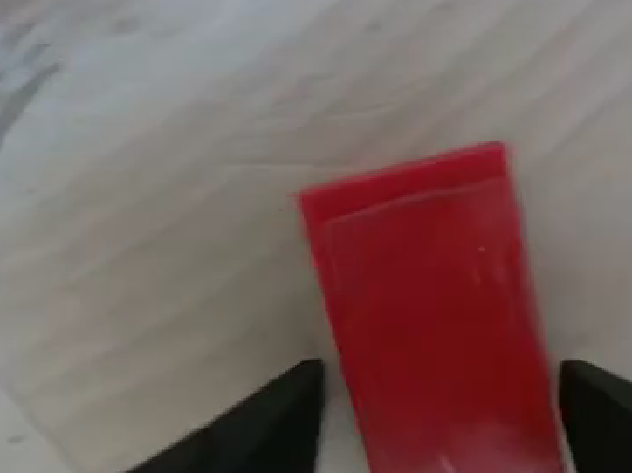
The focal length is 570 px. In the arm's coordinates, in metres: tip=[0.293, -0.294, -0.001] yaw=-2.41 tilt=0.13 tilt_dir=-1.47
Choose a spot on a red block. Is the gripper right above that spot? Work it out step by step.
Red block: at (430, 330)
Spot straight below the gripper: (437, 378)
Error right in the picture ≈ -0.004 m
Error up in the picture ≈ 0.015 m
Picture right, in the arm's axes = (cos(yaw), sin(yaw)) = (cos(-2.41), sin(-2.41)) = (-0.744, -0.668)
Picture up, in the arm's axes = (-sin(yaw), cos(yaw)) = (0.668, -0.744)
Move = error right × picture right + error up × picture up = -0.004 × (-0.744, -0.668) + 0.015 × (0.668, -0.744) = (0.013, -0.008) m
Goal = tip + move = (0.293, -0.294) + (0.013, -0.008) = (0.306, -0.302) m
Length of the move = √(0.013² + (-0.008)²) = 0.015 m
Lined up (within 0.02 m)? 0.015 < 0.02, so yes
